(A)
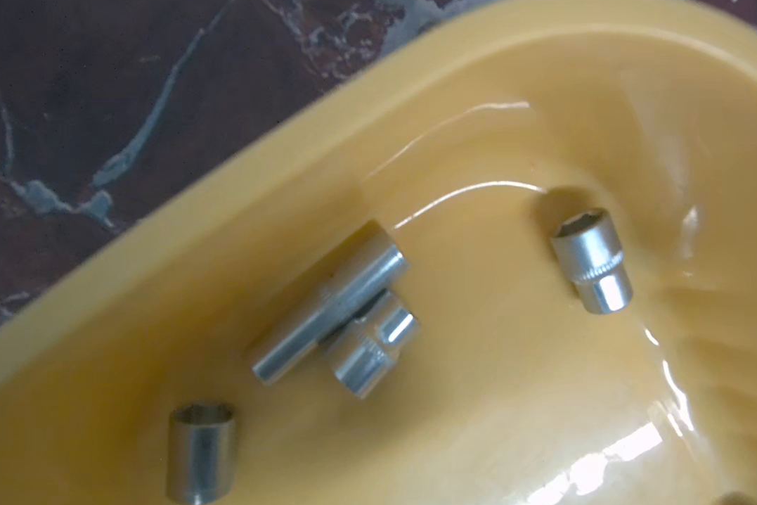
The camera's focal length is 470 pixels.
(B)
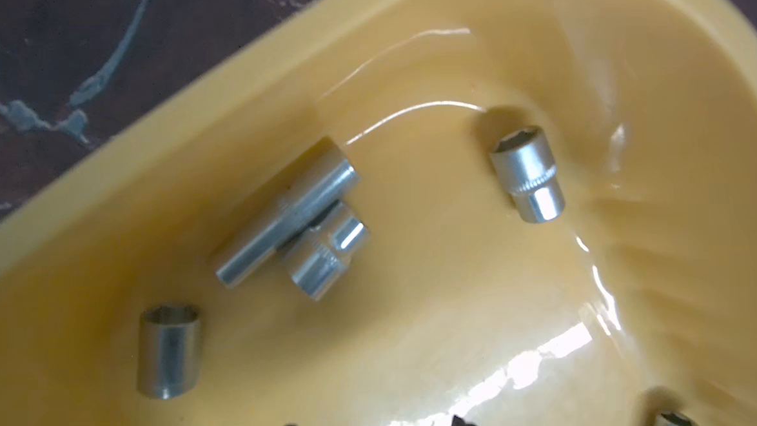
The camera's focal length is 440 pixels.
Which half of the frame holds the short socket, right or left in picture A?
right
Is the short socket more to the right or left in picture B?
right
